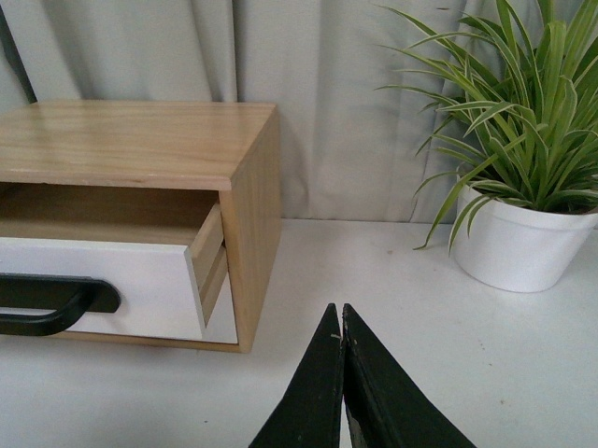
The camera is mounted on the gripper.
What side-to-side motion aligns the claw with the white pot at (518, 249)?
A: right 254 mm
B: left 254 mm
Answer: A
To get my fingers lined up with the drawer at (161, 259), which way and how far do I move sideways?
A: right 94 mm
B: left 94 mm
Answer: B
How much farther forward along the tool axis is the drawer than the fingertips?
A: 72 mm
B: 114 mm
C: 283 mm
D: 180 mm
Answer: B
Tool tip moves 600 mm along its heading. Still short of the white pot afterwards?
A: Yes
B: No
Answer: B
